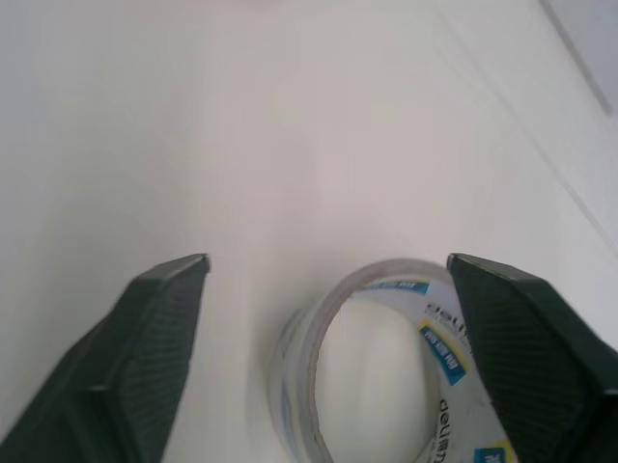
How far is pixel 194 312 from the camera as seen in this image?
0.09 metres

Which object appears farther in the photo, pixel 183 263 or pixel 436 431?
pixel 436 431

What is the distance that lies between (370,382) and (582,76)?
31.4cm

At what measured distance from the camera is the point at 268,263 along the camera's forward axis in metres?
0.15

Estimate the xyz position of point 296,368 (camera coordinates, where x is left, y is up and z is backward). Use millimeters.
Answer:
(2, -42, -115)

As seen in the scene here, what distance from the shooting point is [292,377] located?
119 mm

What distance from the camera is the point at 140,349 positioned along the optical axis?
0.06 meters

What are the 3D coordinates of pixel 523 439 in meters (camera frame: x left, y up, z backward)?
(-0.041, -0.038, -0.070)

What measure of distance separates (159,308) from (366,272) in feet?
0.25

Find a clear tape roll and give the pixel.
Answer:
(386, 358)

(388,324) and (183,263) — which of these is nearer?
(183,263)

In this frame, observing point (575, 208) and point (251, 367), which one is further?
point (575, 208)

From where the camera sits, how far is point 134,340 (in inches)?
2.37

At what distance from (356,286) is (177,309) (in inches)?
2.55

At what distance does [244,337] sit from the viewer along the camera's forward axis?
0.14 metres

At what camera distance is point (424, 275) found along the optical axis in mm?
133

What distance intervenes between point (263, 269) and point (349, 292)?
4.1 centimetres

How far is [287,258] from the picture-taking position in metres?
0.16
